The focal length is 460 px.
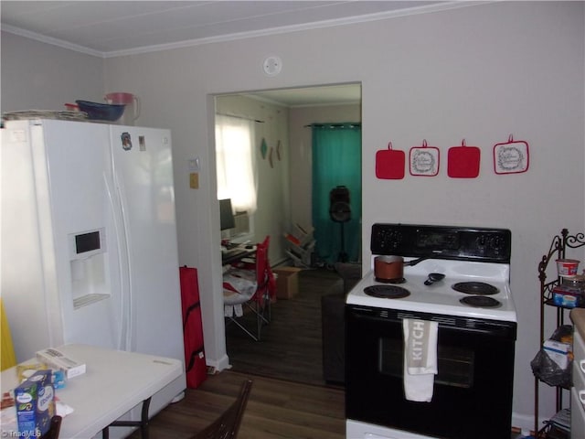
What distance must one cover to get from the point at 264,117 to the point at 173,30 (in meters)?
3.45

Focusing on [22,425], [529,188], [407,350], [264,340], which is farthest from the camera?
[264,340]

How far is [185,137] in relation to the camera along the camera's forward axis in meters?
3.23

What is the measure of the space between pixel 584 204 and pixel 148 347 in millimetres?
2462

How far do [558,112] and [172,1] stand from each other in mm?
2018

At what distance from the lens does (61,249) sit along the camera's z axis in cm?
213

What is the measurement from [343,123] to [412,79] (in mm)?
4129

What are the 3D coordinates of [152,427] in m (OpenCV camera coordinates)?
(-0.81, 1.20, 2.68)

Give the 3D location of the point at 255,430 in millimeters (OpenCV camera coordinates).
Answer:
(-210, 1193, 2633)

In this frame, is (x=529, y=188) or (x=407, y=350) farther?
(x=529, y=188)

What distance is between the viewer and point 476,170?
251cm

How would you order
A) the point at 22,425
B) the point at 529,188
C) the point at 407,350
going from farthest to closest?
1. the point at 529,188
2. the point at 407,350
3. the point at 22,425

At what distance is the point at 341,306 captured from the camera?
3025 mm

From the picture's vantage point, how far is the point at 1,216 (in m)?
2.20

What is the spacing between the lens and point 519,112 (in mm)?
2402

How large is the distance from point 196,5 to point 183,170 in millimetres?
1191

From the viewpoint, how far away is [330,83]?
2.78 metres

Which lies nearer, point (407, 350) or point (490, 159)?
point (407, 350)

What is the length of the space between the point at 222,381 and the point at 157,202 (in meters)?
1.35

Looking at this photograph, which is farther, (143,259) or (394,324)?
(143,259)

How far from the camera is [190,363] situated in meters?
3.12

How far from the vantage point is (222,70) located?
10.0 ft

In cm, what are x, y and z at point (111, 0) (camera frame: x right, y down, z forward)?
(-89, -108, 229)
